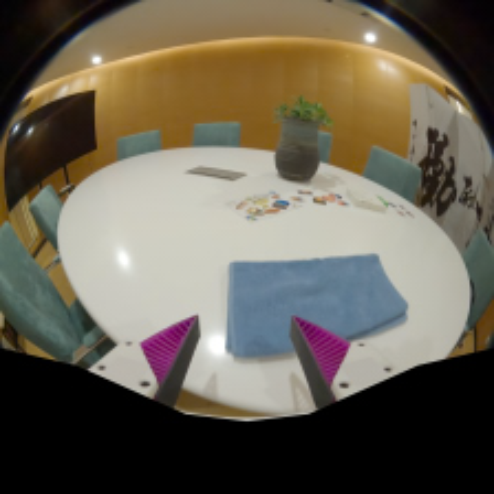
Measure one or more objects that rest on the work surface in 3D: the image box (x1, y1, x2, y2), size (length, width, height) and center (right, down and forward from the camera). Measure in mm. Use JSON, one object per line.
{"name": "blue towel", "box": [227, 254, 408, 357], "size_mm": [339, 175, 20], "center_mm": [140, 90, 308]}

